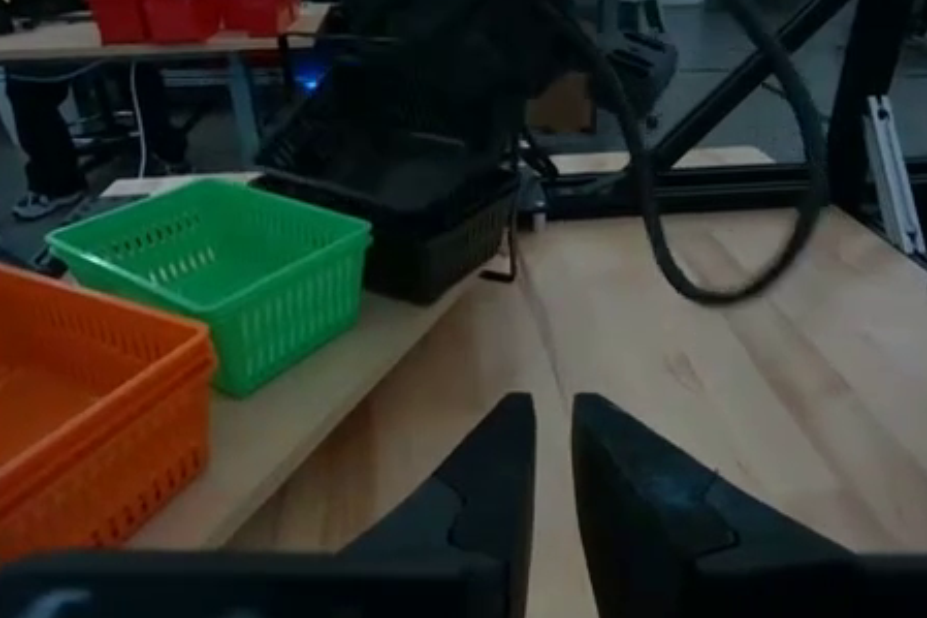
Question: Need to move the gripper away from the green basket at (219, 253) — which way sideways should it go?
Answer: Right

Question: Say left or right: where is the orange basket at (23, 385) relative to the gripper in the picture?
Answer: Left

Question: Moving the green basket at (219, 253) toward the orange basket at (23, 385): up or down, as seen in the picture?
Answer: Down

